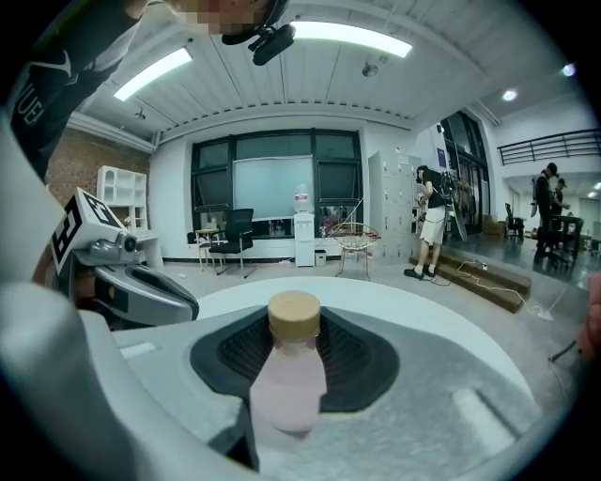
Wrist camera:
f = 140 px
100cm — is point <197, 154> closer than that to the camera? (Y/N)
N
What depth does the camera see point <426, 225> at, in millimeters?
1442mm
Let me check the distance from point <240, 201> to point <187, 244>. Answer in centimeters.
142.2cm
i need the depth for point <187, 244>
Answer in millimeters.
2450mm
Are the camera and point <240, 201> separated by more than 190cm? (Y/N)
Y
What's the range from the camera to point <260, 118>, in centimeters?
208.9cm
